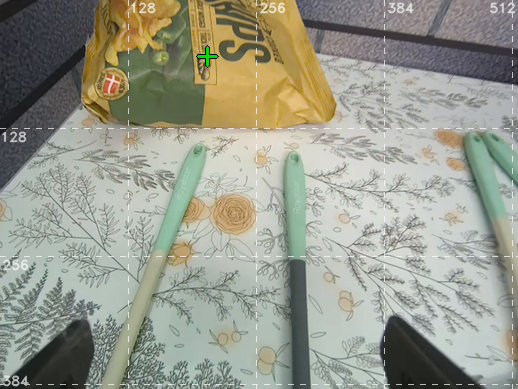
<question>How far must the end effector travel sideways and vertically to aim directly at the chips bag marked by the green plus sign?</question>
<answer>Left by 2.4 cm, up by 4.6 cm</answer>
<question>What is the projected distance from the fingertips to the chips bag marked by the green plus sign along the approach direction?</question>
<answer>23.0 cm</answer>
